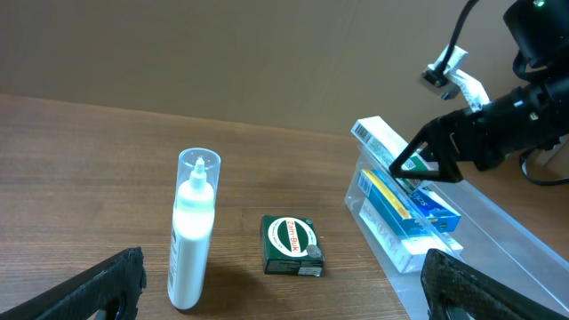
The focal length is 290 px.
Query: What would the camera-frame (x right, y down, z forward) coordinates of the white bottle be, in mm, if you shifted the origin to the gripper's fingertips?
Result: (-63, -4, 108)
